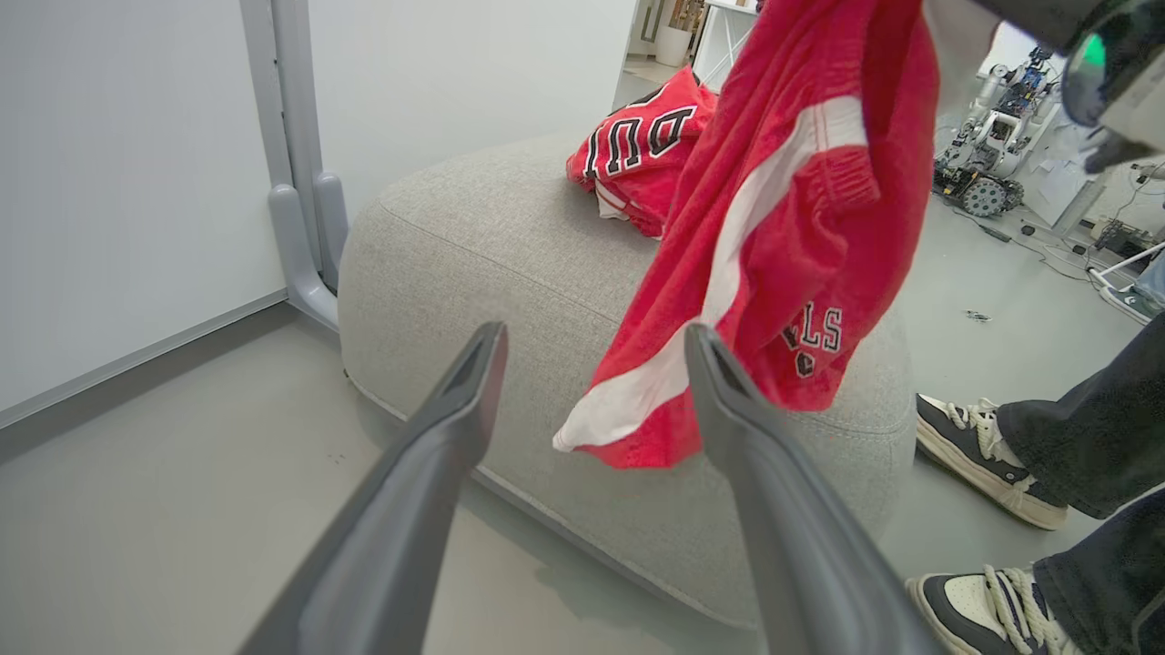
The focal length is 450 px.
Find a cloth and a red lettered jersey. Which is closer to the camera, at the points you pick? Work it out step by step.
Cloth: at (795, 224), depth ≈ 19.5 cm
Red lettered jersey: at (633, 153), depth ≈ 33.7 cm
Compare the depths: 19.5 < 33.7
Closer: cloth
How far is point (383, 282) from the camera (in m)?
0.404
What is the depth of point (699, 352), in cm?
9.7
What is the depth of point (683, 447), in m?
0.274
